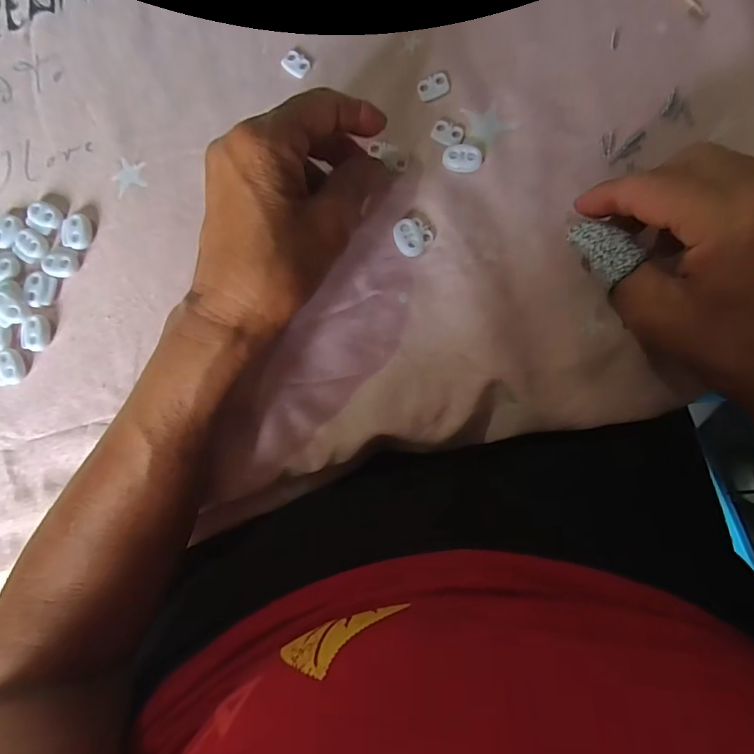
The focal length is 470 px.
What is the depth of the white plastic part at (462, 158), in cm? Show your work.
Opposite edges: (442, 158), (483, 158)
Real size ≈ 2.4 cm
Size in pixels = 483 - 442 = 41 px
Distance = focal length × real size / size in pixels = 470 × 2.4 / 41 = 27.5 cm
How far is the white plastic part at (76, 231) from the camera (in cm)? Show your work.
Opposite edges: (77, 212), (77, 250)
Real size ≈ 2.4 cm
Size in pixels = 250 - 212 = 38 px
Distance = focal length × real size / size in pixels = 470 × 2.4 / 38 = 29.7 cm
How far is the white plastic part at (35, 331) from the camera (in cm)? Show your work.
Opposite edges: (36, 314), (35, 352)
Real size ≈ 2.3 cm
Size in pixels = √((36 - 35)² + (352 - 314)²) = 38 px
Distance = focal length × real size / size in pixels = 470 × 2.3 / 38 = 28.4 cm
